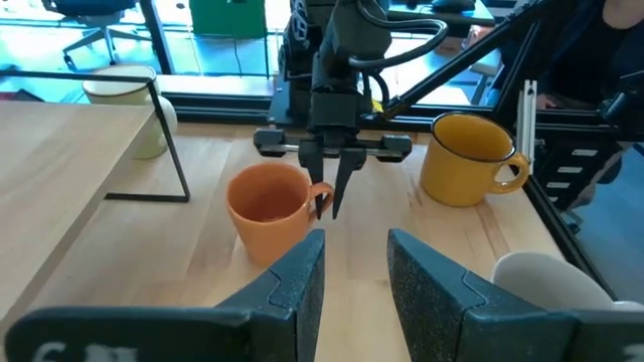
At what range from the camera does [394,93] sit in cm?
61.2

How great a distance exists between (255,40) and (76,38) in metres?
1.516

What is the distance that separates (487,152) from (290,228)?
0.311 m

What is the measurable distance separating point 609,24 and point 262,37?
2.539m

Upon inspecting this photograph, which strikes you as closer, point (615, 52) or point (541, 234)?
point (541, 234)

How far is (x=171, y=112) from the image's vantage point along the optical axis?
46.5 cm

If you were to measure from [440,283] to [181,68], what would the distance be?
8.855 feet

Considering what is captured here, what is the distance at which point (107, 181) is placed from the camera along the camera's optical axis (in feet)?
0.914

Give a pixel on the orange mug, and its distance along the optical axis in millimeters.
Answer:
(270, 206), 411 millimeters

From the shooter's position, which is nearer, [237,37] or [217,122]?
[217,122]

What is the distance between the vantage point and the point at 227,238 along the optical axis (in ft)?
1.369

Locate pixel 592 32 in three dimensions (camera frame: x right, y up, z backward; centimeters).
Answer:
(88.5, 50.3, -106.8)

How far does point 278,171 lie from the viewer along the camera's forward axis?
0.381 meters

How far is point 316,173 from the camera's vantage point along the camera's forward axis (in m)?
0.368

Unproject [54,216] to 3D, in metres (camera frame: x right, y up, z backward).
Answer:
(-0.204, -0.024, -0.243)

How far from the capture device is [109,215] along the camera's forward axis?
43.6 cm

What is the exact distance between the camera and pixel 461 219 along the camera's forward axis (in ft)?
1.506
